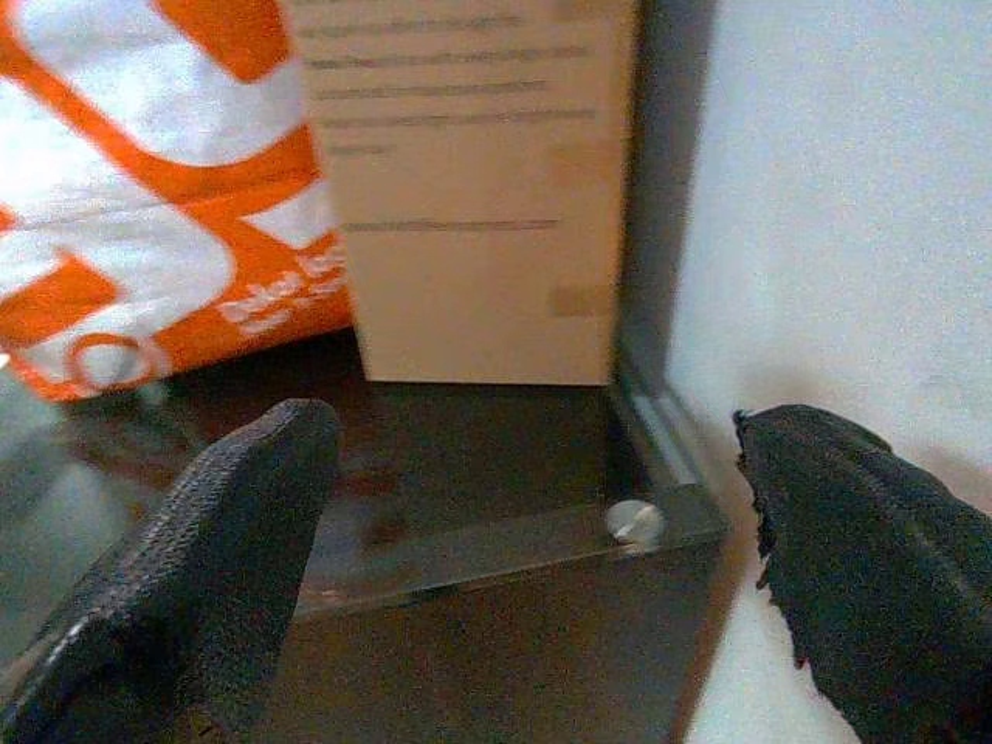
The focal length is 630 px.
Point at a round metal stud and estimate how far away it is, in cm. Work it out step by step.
Pixel: (634, 521)
Opposite edges: (606, 527), (664, 527)
Apparent size = 664 - 606 = 58 px
Physical size: about 3.2 cm
Depth = focal length * physical size / apparent size = 630 * 3.2 / 58 = 34.8 cm
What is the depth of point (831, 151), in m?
0.255
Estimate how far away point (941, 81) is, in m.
0.201
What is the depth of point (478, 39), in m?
0.305
